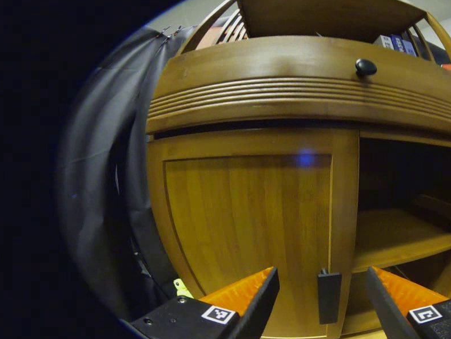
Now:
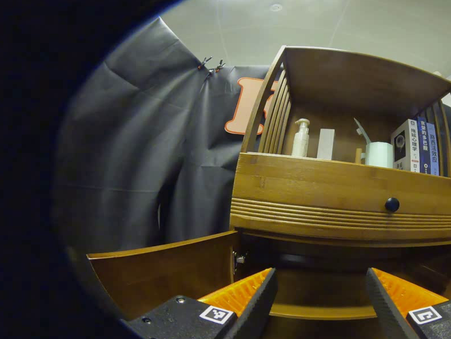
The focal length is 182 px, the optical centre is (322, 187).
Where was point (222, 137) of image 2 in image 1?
hidden
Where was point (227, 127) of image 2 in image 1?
hidden
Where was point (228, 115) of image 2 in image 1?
hidden
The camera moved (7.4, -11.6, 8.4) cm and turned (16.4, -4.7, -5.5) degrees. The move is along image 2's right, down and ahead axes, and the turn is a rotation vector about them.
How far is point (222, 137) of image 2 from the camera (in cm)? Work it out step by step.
Same point in image 1: hidden, so can't triangulate
Depth ≈ 61.9 cm
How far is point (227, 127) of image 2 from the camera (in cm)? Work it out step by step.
Same point in image 1: hidden, so can't triangulate
Depth ≈ 62.6 cm
